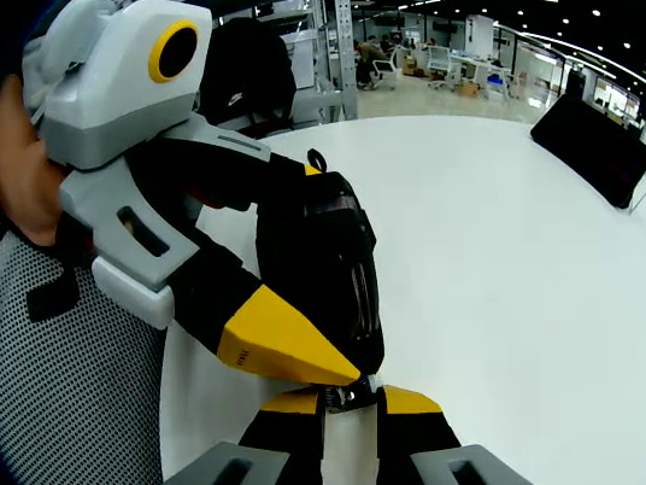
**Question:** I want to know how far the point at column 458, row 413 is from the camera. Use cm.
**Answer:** ~10.1 centimeters.

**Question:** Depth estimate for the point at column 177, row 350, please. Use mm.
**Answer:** ~154 millimeters.

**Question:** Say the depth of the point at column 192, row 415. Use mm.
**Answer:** ~119 millimeters.

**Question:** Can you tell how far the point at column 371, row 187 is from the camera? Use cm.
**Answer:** ~24.9 centimeters.

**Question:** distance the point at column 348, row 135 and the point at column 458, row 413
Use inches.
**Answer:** ~14.5 inches.

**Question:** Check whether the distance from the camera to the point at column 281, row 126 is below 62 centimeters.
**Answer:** No.

